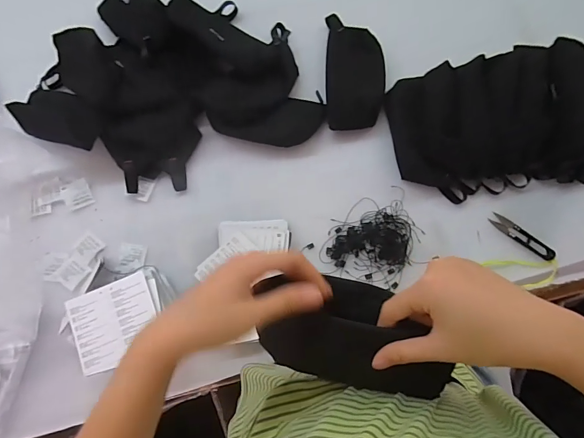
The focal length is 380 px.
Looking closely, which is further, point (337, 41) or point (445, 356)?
point (337, 41)

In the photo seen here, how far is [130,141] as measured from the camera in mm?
577

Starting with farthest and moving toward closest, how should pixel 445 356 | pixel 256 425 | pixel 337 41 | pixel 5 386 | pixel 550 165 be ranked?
pixel 337 41 → pixel 550 165 → pixel 5 386 → pixel 256 425 → pixel 445 356

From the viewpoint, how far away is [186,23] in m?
0.597

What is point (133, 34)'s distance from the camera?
60.1 centimetres

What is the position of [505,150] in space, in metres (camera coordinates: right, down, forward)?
(0.327, -0.105, 0.568)

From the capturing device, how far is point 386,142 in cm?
61.0

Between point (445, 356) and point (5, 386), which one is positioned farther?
point (5, 386)

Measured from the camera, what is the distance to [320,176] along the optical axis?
612mm

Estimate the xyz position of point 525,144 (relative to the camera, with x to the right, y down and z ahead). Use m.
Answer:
(0.357, -0.113, 0.566)

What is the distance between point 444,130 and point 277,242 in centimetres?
30.6

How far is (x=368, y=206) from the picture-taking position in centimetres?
58.9

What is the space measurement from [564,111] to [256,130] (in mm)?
473

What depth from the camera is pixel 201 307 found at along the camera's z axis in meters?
0.285

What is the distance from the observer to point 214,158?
62.3 centimetres

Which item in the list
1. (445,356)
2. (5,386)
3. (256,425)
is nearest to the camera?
(445,356)

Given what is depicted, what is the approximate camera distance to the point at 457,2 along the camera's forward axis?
0.777m

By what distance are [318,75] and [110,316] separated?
1.556 ft

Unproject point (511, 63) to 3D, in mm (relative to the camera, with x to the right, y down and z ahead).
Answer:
(334, -236, 561)

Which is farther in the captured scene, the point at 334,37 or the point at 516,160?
the point at 334,37

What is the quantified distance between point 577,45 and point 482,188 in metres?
0.252

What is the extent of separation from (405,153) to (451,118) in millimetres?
85

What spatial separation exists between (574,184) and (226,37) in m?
0.593
